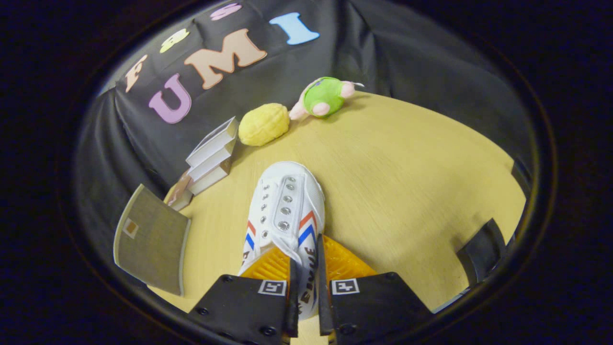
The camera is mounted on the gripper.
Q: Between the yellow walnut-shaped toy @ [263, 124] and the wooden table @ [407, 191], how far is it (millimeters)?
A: Best guess: 401 millimeters.
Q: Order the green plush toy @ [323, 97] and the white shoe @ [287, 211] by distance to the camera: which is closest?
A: The white shoe is closer.
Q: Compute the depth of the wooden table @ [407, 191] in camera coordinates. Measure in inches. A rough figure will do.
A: 7 inches.
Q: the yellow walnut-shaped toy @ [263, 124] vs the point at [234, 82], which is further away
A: The point at [234, 82] sits farther back.
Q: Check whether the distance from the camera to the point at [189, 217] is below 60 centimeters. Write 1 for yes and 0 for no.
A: 1
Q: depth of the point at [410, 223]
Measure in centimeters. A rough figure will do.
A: The depth is 15 centimeters.
